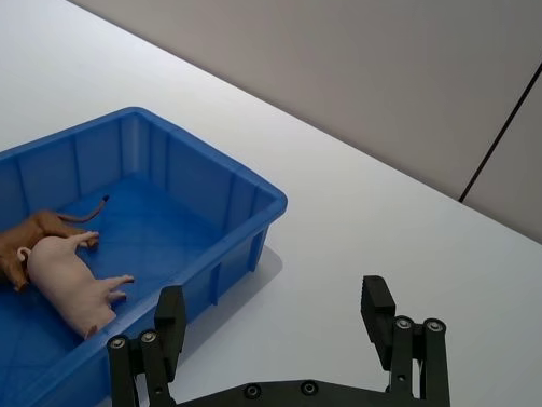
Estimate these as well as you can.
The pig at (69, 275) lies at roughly 0.281 metres from the camera.
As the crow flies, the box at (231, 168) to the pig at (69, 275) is 0.139 metres.
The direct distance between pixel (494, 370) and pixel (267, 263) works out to 0.190 metres.
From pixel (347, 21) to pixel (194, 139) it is 0.252 metres.
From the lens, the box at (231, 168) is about 0.336 metres away.
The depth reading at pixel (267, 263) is 0.363 metres.
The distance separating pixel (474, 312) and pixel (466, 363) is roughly 0.055 metres.
